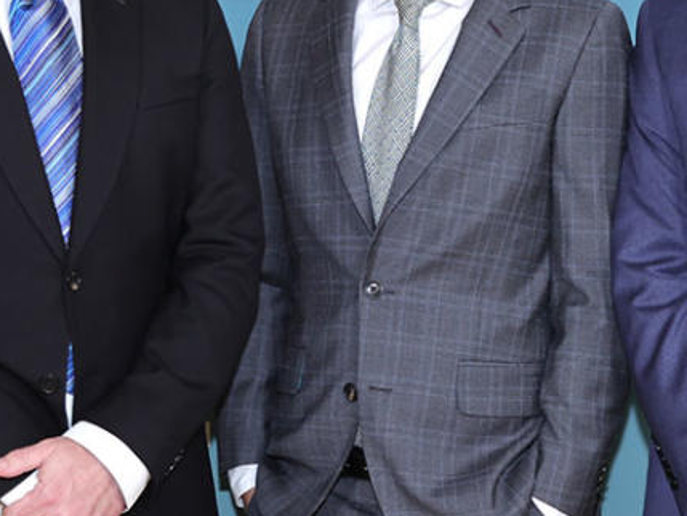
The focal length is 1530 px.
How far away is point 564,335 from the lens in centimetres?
248

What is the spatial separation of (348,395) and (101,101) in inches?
23.9

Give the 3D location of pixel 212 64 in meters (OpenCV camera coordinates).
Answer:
(-0.21, -0.32, 2.51)

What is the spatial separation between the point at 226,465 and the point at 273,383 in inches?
6.5

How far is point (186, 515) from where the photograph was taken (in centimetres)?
247

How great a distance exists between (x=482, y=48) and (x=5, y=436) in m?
0.96

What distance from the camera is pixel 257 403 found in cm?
266

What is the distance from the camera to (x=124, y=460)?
90.3 inches

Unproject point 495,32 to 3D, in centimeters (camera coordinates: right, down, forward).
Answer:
(25, -37, 249)

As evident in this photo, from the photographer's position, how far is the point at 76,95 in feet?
7.75

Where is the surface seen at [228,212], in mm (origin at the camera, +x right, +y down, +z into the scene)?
(-184, -73, 2457)

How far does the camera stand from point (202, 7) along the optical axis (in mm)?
2551

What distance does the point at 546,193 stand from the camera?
251 cm

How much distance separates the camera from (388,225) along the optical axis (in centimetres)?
245

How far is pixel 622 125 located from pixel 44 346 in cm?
99

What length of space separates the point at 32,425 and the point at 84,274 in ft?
0.76

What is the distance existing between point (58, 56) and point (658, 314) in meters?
1.01

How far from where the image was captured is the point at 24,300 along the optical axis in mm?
2296
